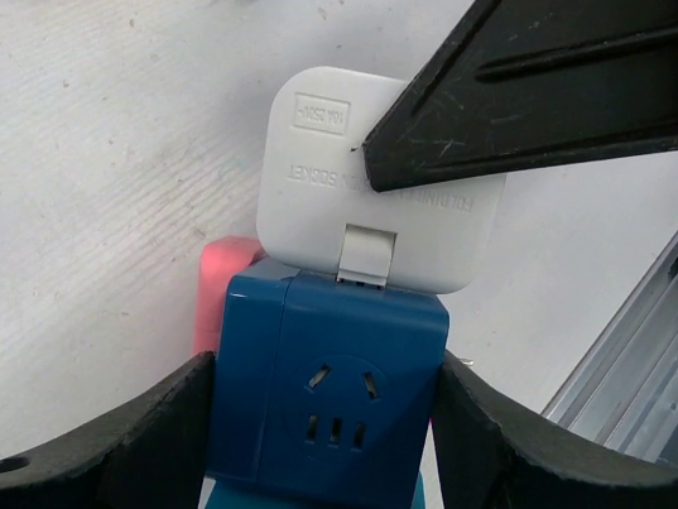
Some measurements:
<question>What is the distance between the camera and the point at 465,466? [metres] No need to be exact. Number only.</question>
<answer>0.10</answer>
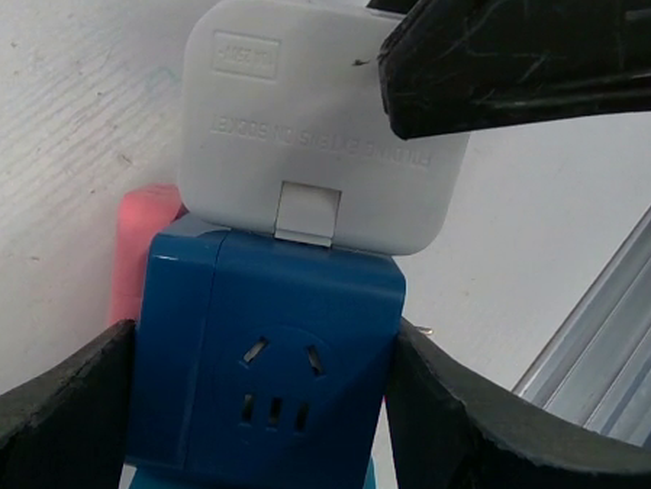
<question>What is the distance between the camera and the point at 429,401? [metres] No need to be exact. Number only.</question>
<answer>0.10</answer>
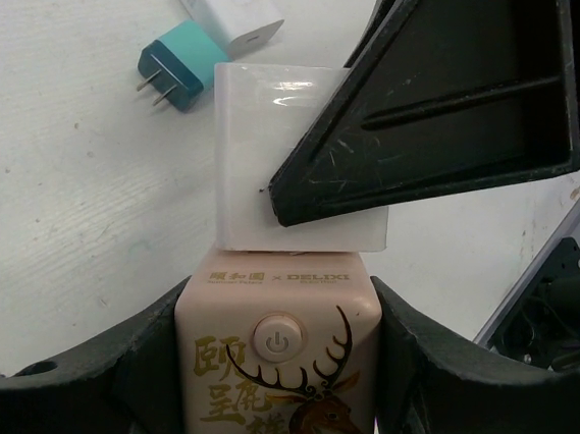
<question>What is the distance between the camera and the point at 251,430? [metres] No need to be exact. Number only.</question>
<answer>0.10</answer>
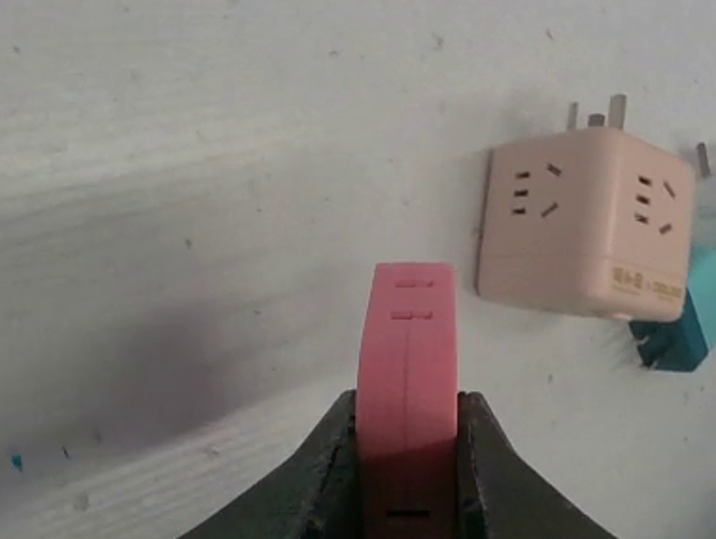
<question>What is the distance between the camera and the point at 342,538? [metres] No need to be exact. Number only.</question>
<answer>0.11</answer>
